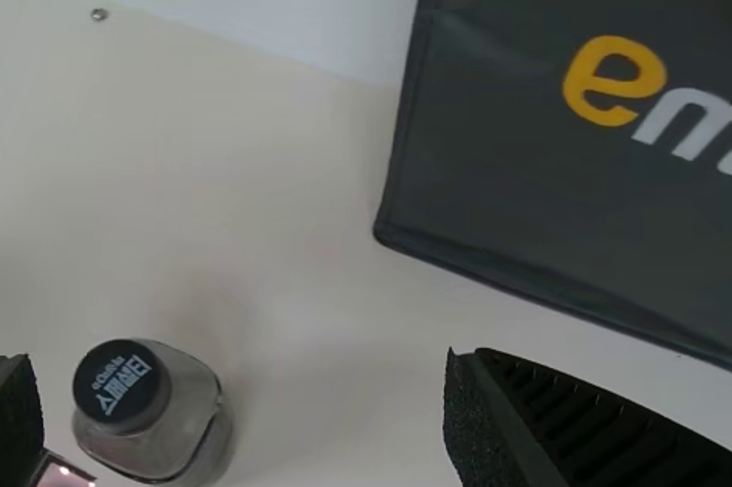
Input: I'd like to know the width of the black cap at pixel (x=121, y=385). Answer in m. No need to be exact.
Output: 0.04 m
